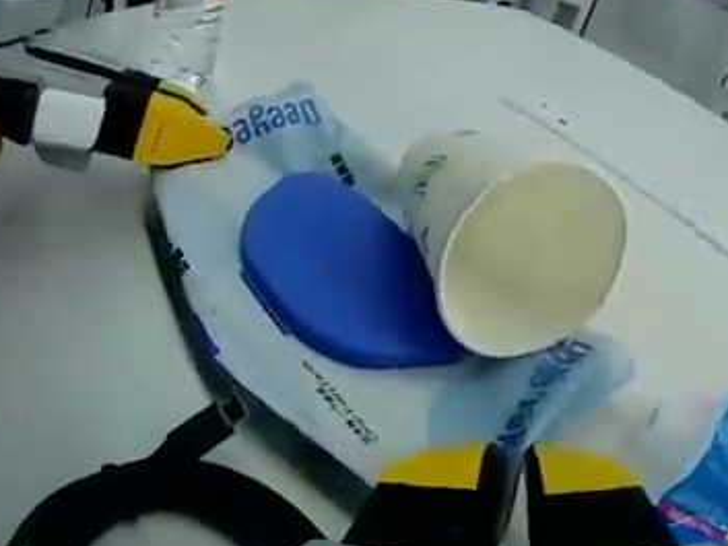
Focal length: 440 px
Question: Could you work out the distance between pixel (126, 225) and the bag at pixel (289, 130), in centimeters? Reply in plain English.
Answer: As the crow flies, pixel (126, 225) to the bag at pixel (289, 130) is 9.7cm.

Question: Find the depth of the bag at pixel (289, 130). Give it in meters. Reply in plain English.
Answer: The distance from the camera to the bag at pixel (289, 130) is 0.219m.

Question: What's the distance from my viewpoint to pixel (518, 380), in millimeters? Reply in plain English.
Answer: The camera is separated from pixel (518, 380) by 144mm.

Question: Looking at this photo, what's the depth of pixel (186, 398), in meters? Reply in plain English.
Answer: From the lens, pixel (186, 398) is about 0.141m away.

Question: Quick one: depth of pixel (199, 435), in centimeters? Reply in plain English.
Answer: The camera is separated from pixel (199, 435) by 11.5cm.

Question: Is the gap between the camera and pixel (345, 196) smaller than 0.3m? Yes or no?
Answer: Yes

